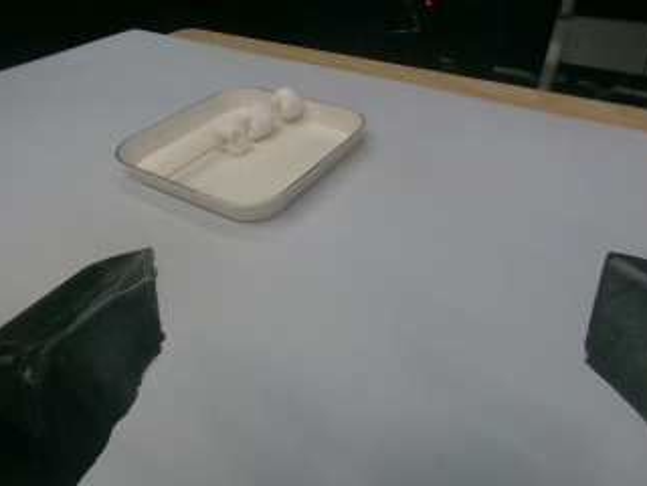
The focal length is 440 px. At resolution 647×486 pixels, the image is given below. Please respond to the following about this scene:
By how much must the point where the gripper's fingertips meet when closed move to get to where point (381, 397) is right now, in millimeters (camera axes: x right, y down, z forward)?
(15, 59, 74)

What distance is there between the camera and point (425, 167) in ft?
1.062

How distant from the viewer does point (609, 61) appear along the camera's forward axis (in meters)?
1.448

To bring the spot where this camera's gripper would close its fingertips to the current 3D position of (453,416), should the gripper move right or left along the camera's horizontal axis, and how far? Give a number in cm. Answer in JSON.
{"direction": "right", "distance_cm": 4.3}

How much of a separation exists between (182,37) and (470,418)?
0.668 metres

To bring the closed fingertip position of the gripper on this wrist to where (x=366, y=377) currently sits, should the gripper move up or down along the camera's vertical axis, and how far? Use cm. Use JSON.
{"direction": "down", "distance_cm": 5.3}

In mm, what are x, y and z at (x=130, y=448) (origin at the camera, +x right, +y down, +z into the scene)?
(-77, 82, 174)

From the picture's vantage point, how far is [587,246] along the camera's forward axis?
0.251 metres

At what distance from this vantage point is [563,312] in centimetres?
21.6

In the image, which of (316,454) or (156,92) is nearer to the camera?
(316,454)

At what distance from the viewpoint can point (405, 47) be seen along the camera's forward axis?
184.7cm

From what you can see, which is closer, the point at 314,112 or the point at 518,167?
the point at 518,167

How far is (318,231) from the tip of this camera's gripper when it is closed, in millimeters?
160

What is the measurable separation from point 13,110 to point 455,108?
0.429m

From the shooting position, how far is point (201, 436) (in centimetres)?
17.7

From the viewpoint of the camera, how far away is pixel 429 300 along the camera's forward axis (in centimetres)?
22.6

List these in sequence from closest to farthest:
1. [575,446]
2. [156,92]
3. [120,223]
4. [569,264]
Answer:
1. [575,446]
2. [569,264]
3. [120,223]
4. [156,92]

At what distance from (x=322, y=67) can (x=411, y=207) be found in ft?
0.893

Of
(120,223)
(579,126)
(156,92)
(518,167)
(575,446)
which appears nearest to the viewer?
(575,446)

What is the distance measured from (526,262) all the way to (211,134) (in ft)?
0.842

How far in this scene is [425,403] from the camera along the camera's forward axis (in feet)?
0.600

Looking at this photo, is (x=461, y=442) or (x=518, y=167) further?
(x=518, y=167)

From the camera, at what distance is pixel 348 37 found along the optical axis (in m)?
1.602

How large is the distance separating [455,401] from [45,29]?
836mm

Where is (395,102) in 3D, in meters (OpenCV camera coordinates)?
(0.067, -0.132, 0.412)

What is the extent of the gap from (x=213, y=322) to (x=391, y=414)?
97 mm

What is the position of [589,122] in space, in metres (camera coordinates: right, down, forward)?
(0.224, -0.101, 0.366)
